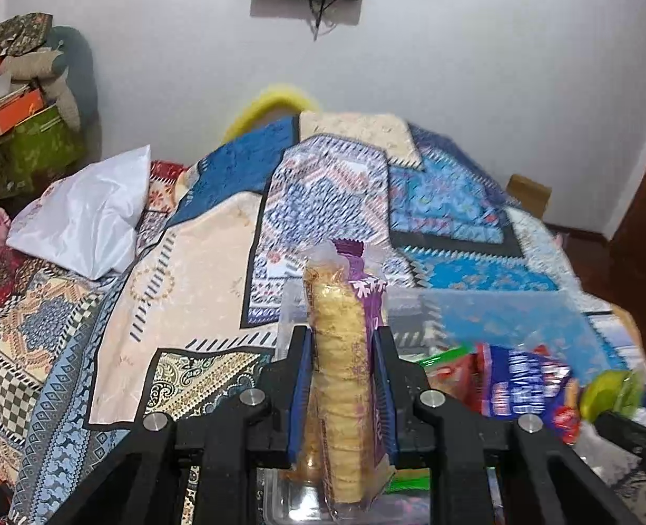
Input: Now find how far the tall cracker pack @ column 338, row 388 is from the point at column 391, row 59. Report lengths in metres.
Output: 1.299 metres
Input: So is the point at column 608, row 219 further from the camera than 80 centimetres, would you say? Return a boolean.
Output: True
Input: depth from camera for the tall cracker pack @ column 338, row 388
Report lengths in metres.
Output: 0.105 metres
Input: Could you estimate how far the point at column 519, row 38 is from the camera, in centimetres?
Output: 92.8 centimetres
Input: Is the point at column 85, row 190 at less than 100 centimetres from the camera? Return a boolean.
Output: True
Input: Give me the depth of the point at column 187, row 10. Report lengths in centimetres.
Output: 89.9 centimetres
